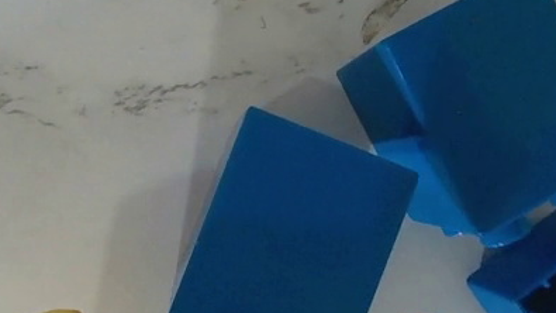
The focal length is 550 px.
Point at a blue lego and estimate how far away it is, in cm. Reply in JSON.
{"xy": [480, 97], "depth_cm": 9.5}
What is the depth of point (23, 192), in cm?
12.0
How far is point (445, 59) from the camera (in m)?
0.094
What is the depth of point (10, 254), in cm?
11.9
